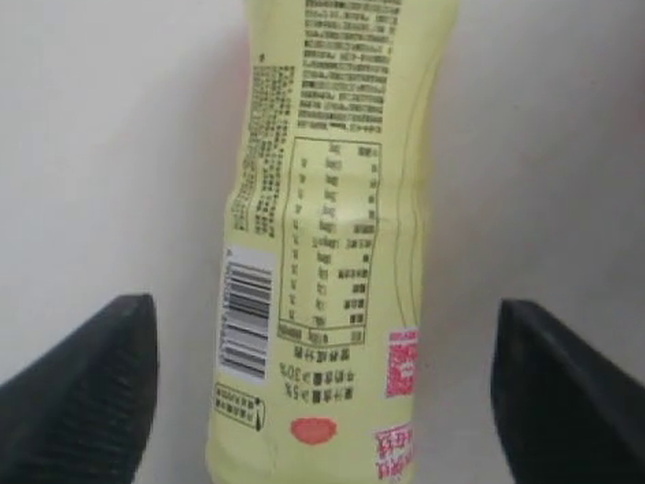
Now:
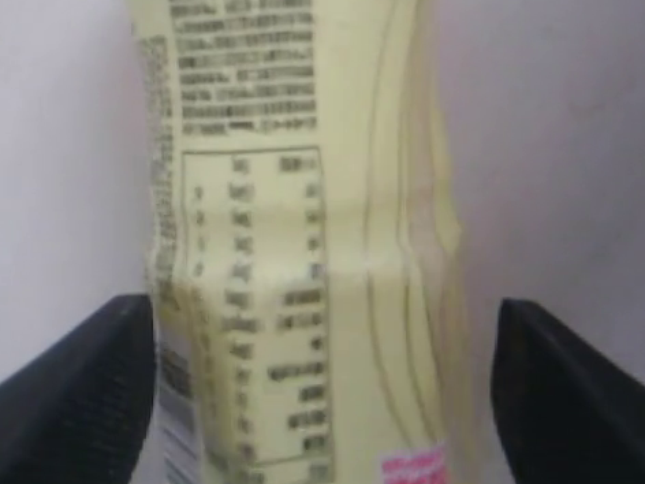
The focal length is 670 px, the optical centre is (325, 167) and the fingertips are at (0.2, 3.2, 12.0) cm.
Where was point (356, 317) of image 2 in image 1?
[388, 247]
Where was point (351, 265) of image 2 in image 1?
[390, 215]
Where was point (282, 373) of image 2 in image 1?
[345, 274]
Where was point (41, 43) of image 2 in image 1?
[164, 55]
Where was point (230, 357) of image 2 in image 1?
[316, 262]
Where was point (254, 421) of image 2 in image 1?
[326, 302]
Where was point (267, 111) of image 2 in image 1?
[354, 119]
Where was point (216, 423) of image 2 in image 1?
[293, 307]
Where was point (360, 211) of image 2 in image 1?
[397, 185]
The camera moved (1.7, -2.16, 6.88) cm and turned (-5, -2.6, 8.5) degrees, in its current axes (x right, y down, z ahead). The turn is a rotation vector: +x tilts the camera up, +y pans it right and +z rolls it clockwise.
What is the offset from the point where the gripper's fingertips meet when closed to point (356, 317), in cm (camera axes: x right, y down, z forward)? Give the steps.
Same point in image 1: (388, 247)
Lens distortion: small
With the camera's turn undone = (388, 247) rotated by (5, 2.6, -8.5) degrees = (425, 176)
Parallax in y = 176 - 317 = -141 px
Pixels from centre = 176 - 167 = 9 px
Depth = (focal length × move down - pixels from centre × move ahead) / parallax = (670 × (-2.16) - 9 × 6.88) / (-141) = (-1447.2 - 61.92) / (-141) = -1509.12 / (-141) = 10.7 cm
Right of the camera = (x - centre x) × depth / focal length = (356 - 325) × 10.7 / 670 = 0.5 cm
Down from the camera = (y - centre y) × depth / focal length = (317 - 167) × 10.7 / 670 = 2.4 cm
Offset = (right, down, depth) - fingertips = (0.5, 2.4, 10.7) - (0.2, 3.2, 12.0) = (0.3, -0.8, -1.3) cm
Is that point where the fingertips would close? maybe
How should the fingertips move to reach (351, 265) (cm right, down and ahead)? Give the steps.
Same point in image 1: (390, 215)
Lens distortion: small
With the camera's turn undone = (390, 215) rotated by (5, 2.6, -8.5) degrees = (423, 144)
Parallax in y = 144 - 265 = -121 px
Pixels from centre = 144 - 167 = -23 px
Depth = (focal length × move down - pixels from centre × move ahead) / parallax = (670 × (-2.16) - (-23) × 6.88) / (-121) = (-1447.2 - (-158.24)) / (-121) = -1288.96 / (-121) = 10.7 cm
Right of the camera = (x - centre x) × depth / focal length = (351 - 325) × 10.7 / 670 = 0.4 cm
Down from the camera = (y - centre y) × depth / focal length = (265 - 167) × 10.7 / 670 = 1.6 cm
Offset = (right, down, depth) - fingertips = (0.4, 1.6, 10.7) - (0.2, 3.2, 12.0) = (0.2, -1.6, -1.3) cm
Is that point where the fingertips would close? no
